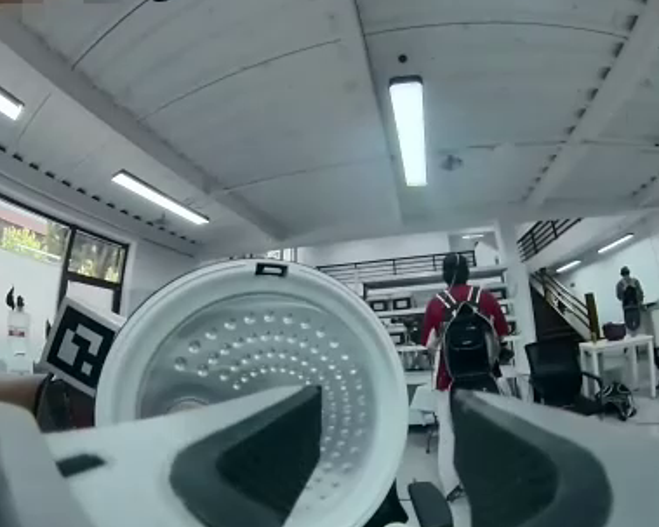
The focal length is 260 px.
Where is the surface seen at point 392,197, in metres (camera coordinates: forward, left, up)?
(2.903, -0.699, 0.766)

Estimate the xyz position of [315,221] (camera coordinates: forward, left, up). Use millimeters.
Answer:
(3911, 214, 615)

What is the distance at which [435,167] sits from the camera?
2.518 metres

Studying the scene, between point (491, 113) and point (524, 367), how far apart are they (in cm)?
280.4

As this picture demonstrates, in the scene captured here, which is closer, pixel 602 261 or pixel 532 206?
pixel 532 206

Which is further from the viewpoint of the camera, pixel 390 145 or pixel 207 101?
pixel 390 145

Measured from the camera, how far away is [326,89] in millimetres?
1706

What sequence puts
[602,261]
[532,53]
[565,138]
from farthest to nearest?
[602,261] > [565,138] > [532,53]

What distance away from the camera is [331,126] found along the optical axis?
206.3 centimetres

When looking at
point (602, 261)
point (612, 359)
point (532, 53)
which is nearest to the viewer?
point (532, 53)

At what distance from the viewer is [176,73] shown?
5.048 feet

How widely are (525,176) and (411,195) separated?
56.89 inches

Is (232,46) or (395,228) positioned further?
(395,228)

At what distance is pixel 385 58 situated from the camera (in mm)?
1426

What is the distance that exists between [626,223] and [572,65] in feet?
11.805

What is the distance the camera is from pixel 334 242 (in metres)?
3.965

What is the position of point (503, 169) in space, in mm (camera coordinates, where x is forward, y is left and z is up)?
(2407, -1889, 1076)

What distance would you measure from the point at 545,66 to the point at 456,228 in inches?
91.91

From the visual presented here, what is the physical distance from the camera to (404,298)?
3.062 meters

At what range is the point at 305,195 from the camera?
319.4cm

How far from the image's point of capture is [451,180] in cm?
271.2

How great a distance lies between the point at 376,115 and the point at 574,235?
4399mm

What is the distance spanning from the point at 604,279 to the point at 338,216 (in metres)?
4.977
